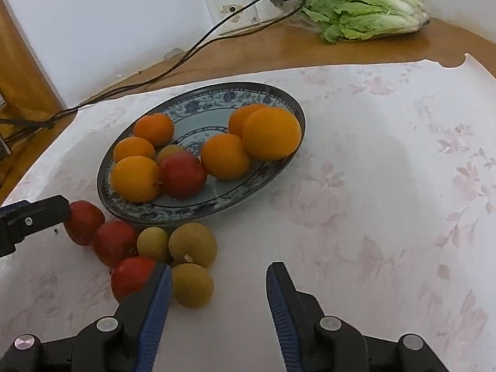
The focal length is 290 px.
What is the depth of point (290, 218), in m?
0.170
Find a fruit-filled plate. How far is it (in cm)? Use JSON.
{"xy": [201, 112], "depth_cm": 27.8}
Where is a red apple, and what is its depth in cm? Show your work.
Position in the image: (183, 173)
Edge pixels: (178, 152), (189, 197)
Span in pixels = √((189 - 178)² + (197 - 152)²) = 46 px
True span ≈ 3.2 cm
Depth = focal length × true span / span in pixels = 290 × 3.2 / 46 = 20.2 cm
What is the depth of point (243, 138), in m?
0.181
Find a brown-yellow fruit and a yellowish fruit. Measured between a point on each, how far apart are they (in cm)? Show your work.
Brown-yellow fruit: at (193, 244), depth ≈ 15.2 cm
Yellowish fruit: at (193, 287), depth ≈ 13.7 cm
Offset across the image ≈ 2.0 cm
Depth offset = 15.2 - 13.7 = 1.5 cm
Straight-line distance = √(offset across the image² + depth offset²) = √(2.0² + 1.5²) = 2.5 cm
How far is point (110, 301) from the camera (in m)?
0.165
